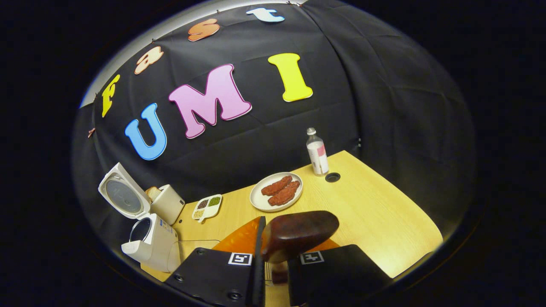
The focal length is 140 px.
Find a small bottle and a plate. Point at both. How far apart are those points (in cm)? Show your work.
Small bottle: pixel (315, 144), depth ≈ 42.8 cm
Plate: pixel (258, 199), depth ≈ 47.1 cm
Offset across the image ≈ 29.3 cm
Depth offset = 47.1 − 42.8 = 4.3 cm
Straight-line distance = √(offset across the image² + depth offset²) = √(29.3² + 4.3²) = 29.6 cm
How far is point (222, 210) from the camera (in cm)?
48.5
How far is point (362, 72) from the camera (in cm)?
46.5
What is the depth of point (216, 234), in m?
0.364
